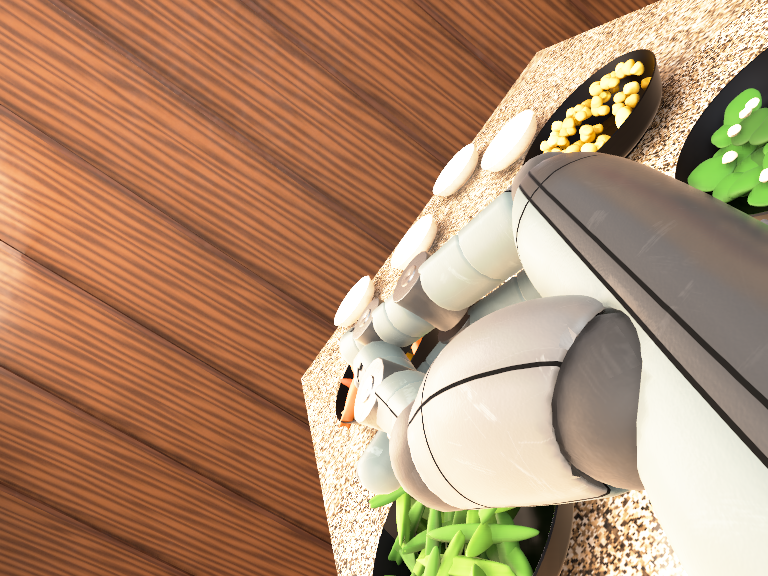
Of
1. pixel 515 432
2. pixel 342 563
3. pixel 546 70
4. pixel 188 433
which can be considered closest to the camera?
pixel 515 432

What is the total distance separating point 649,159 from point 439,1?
179.5 centimetres

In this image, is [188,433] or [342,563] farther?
[188,433]

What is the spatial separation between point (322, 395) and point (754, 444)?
1.819m

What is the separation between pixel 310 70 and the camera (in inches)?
98.39

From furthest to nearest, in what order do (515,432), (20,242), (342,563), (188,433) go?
(188,433) > (20,242) > (342,563) > (515,432)

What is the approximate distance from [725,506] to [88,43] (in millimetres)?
2726

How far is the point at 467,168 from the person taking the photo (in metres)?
1.834

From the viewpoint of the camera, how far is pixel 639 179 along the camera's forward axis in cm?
10.8

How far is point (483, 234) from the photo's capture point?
0.509 ft

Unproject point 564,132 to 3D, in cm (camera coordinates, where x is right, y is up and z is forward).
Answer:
(38.6, 33.2, 128.0)

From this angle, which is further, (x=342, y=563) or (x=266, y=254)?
(x=266, y=254)

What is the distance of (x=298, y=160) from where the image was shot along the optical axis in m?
2.560

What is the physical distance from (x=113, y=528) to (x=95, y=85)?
75.64 inches

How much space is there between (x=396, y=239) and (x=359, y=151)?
0.422 metres

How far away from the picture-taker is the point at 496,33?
8.599 feet

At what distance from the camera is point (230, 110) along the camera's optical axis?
246.8cm

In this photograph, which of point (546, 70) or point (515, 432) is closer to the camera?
point (515, 432)

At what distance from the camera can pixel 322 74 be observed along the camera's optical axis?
2512 millimetres

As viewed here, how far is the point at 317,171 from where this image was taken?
258.5 centimetres

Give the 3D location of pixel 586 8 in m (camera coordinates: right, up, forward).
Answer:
(0.894, 1.234, 2.645)

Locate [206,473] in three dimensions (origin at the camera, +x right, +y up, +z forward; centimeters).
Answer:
(-81.5, -85.1, 275.0)

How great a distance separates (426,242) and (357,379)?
1568 mm
